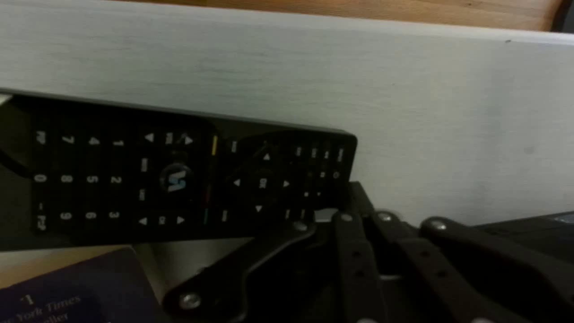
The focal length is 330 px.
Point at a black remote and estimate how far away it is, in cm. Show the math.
Pixel: (148, 175)
Edge pixels: (169, 240), (183, 113)
Apparent size = √((183 - 169)² + (240 - 113)²) = 128 px
Actual size ≈ 5.8 cm
Depth = focal length · actual size / apparent size = 330 · 5.8 / 128 = 15.0 cm
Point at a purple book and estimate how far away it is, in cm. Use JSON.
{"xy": [94, 292], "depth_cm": 15.4}
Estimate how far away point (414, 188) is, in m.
0.202
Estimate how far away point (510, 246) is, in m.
0.107
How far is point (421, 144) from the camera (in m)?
0.197
